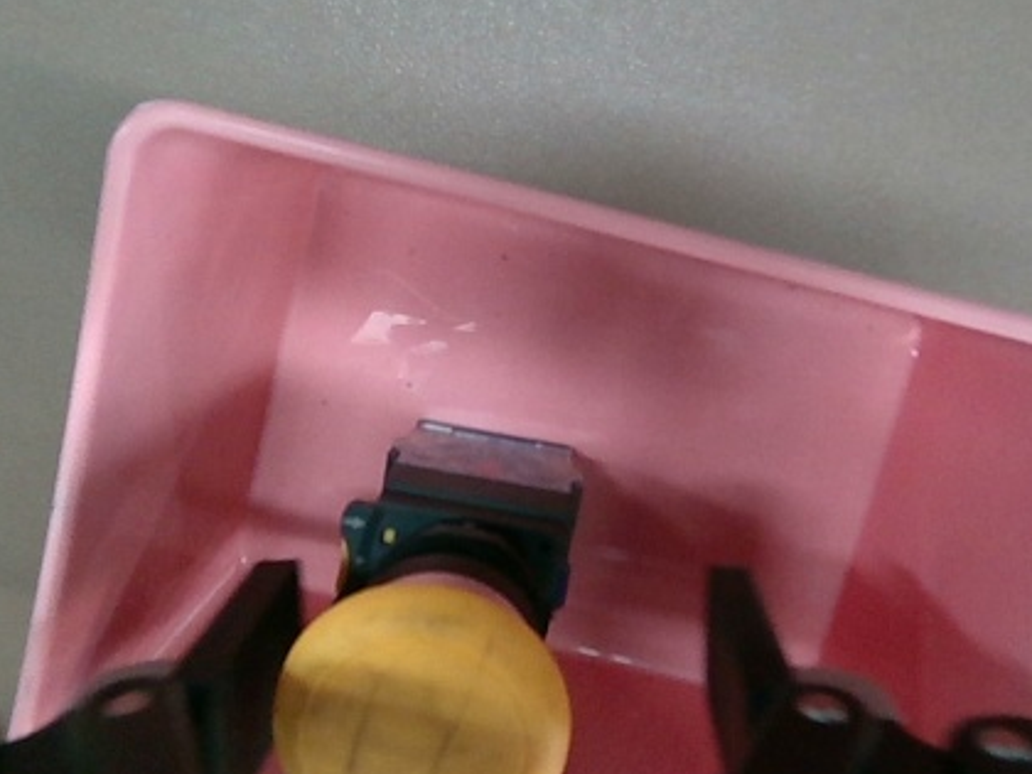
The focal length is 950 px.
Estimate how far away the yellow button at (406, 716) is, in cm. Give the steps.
Physical size ≈ 3.7 cm
Opposite edges: (276, 716), (568, 716)
Size in pixels = 568 - 276 = 292 px
Depth = focal length * physical size / size in pixels = 950 * 3.7 / 292 = 12.0 cm
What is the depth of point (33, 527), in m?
0.20
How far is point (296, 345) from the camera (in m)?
0.20
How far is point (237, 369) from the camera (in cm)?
17.3
